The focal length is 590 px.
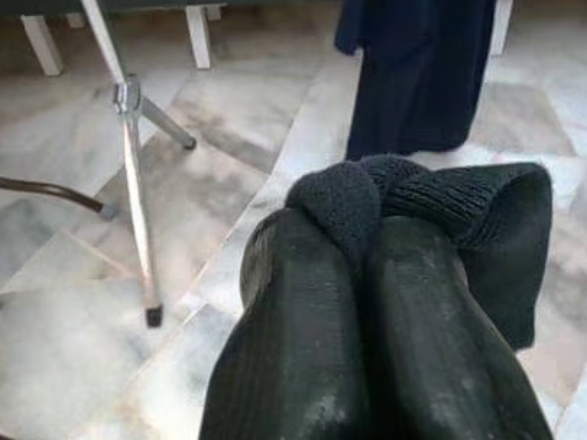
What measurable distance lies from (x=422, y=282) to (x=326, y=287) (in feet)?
0.038

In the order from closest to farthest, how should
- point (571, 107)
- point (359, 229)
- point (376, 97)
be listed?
1. point (359, 229)
2. point (376, 97)
3. point (571, 107)

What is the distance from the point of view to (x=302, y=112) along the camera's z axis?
1.283 meters

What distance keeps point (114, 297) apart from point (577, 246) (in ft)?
2.577

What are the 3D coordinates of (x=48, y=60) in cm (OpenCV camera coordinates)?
(-58.9, -38.6, 140.6)

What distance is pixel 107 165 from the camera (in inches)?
47.37

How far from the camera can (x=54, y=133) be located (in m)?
1.287

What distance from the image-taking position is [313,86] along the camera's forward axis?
1348mm

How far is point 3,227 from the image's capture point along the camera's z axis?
1.107 m

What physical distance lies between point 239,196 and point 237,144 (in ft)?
0.503

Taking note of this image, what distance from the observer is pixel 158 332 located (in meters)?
0.936

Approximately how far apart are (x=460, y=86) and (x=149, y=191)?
612 millimetres

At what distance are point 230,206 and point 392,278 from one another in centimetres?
104.4

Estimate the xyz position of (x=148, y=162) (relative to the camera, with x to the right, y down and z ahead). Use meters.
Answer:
(-0.296, -0.118, 1.204)

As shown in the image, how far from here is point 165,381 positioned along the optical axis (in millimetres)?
879

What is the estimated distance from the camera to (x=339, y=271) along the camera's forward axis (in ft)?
0.241

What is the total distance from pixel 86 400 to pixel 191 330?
7.04 inches

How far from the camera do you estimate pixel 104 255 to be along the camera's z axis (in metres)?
1.047

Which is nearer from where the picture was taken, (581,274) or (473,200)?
(473,200)

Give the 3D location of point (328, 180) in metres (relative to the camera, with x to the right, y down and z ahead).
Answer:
(0.006, -0.006, 0.090)

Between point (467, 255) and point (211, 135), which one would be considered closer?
point (467, 255)

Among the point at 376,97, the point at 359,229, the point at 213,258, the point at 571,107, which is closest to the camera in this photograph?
the point at 359,229

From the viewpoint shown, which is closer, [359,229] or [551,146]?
[359,229]
